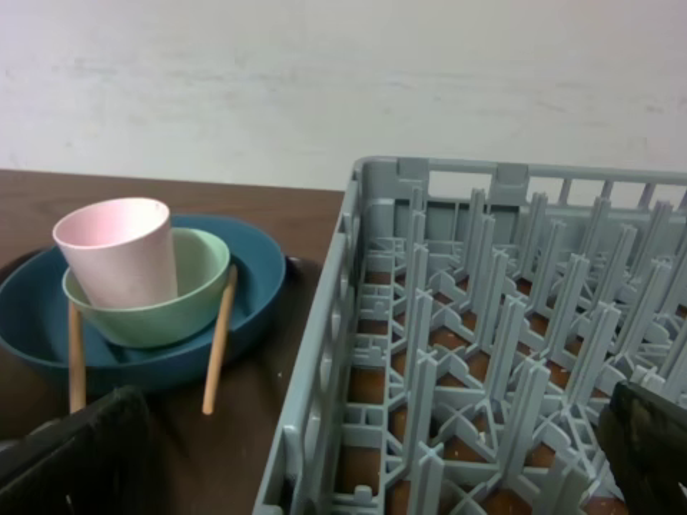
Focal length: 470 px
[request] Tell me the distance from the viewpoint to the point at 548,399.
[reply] 29.4 centimeters
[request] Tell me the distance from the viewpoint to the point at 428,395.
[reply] 22.9 centimeters
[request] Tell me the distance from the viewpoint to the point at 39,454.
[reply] 6.9 centimeters
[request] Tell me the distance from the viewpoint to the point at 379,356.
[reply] 34.0 centimeters
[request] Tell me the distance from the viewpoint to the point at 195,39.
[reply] 55.2 centimeters
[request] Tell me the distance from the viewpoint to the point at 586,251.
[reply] 44.3 centimeters
